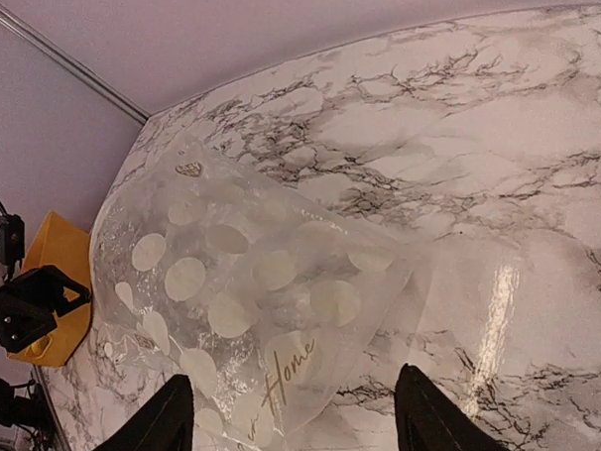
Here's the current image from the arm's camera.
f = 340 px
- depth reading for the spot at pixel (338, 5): 0.378 m
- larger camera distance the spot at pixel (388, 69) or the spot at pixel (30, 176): The spot at pixel (30, 176)
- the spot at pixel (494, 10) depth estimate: 0.280 m
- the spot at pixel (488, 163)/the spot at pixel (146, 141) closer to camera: The spot at pixel (488, 163)
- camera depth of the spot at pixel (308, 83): 0.414 m
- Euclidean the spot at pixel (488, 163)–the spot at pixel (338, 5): 0.296 m
